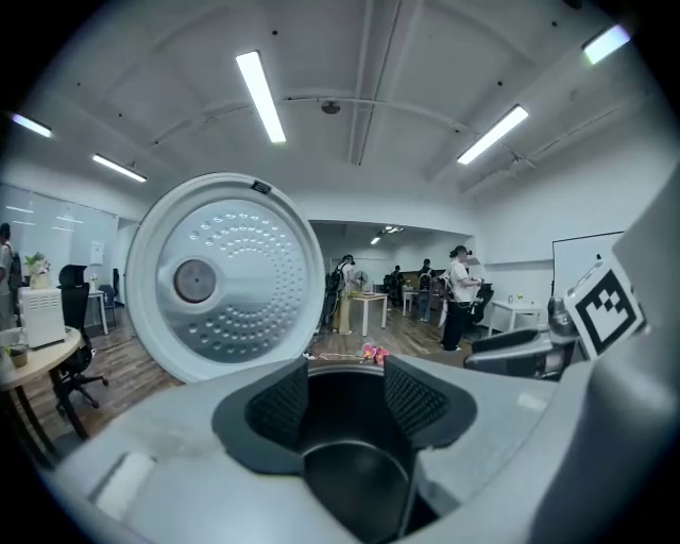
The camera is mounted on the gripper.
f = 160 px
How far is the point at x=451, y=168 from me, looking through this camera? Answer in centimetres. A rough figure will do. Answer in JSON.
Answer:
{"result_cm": 242}
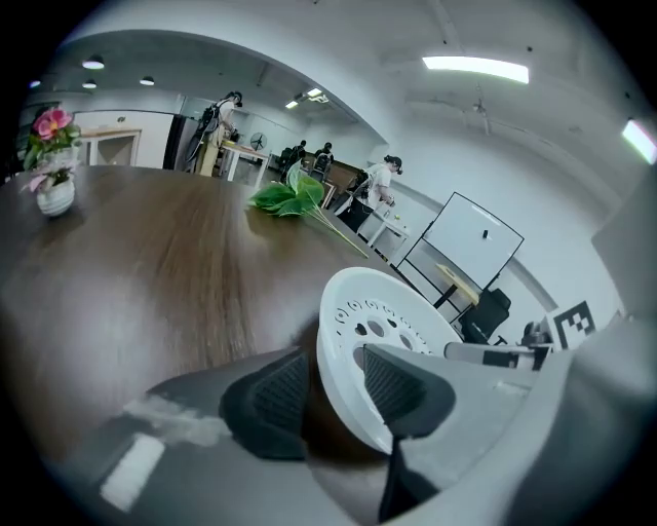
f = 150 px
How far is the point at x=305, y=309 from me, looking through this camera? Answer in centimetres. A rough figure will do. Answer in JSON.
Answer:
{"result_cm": 16}
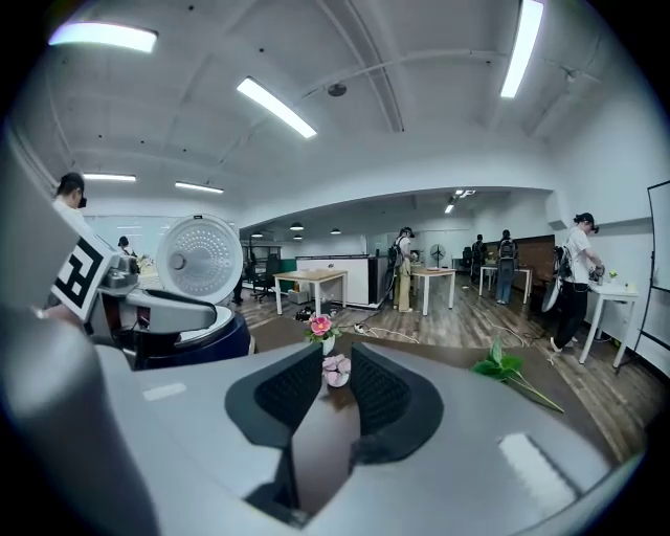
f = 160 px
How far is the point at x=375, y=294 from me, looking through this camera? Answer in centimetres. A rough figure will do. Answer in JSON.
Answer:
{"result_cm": 291}
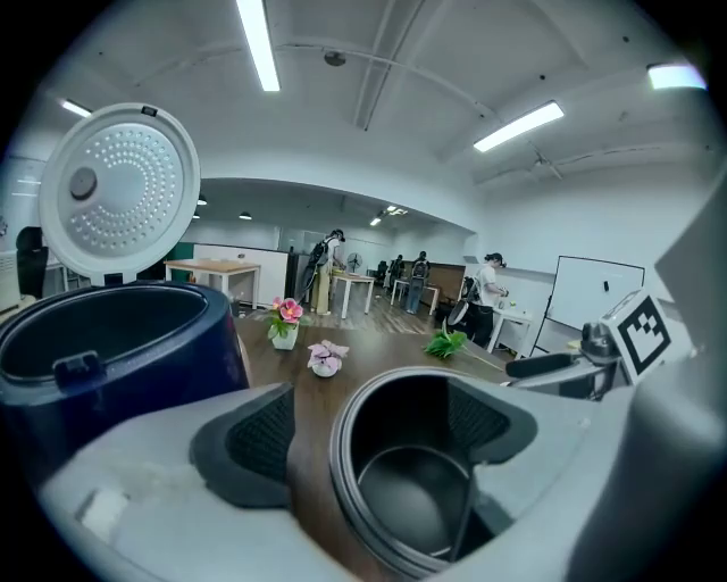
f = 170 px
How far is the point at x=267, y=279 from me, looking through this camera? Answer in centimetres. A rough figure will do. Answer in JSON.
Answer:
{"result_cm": 249}
